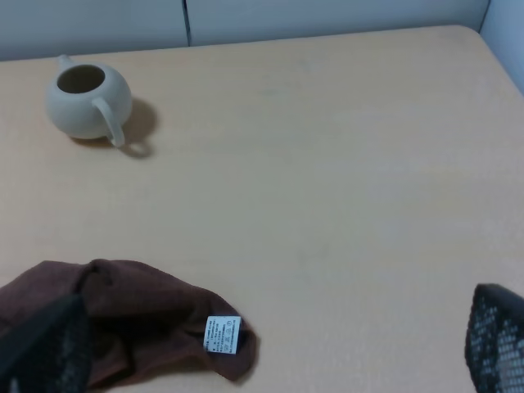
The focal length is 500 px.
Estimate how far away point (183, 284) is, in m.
0.393
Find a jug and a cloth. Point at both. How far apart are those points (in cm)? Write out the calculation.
Jug: at (86, 98), depth: about 49.6 cm
Cloth: at (135, 320), depth: about 37.1 cm
Difference across the image: about 20.5 cm
Depth difference = 49.6 - 37.1 = 12.5 cm
Total distance = sqrt(difference across the image^2 + depth difference^2) = sqrt(20.5^2 + 12.5^2) = 24.0 cm
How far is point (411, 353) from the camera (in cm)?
38.5
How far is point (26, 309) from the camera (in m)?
0.361
